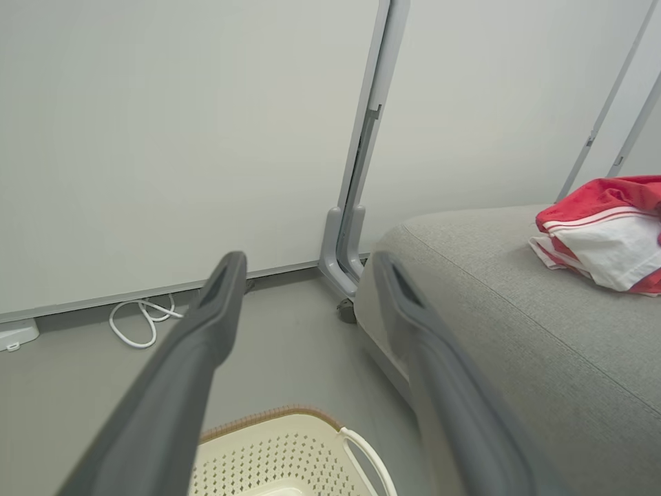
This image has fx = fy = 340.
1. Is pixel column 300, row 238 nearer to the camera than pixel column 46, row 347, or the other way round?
pixel column 46, row 347
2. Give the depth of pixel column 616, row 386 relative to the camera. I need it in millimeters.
about 344 millimetres
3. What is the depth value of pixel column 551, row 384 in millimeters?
about 380 millimetres
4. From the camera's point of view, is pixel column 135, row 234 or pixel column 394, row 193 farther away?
pixel column 394, row 193
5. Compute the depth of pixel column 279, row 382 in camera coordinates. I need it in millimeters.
about 670 millimetres
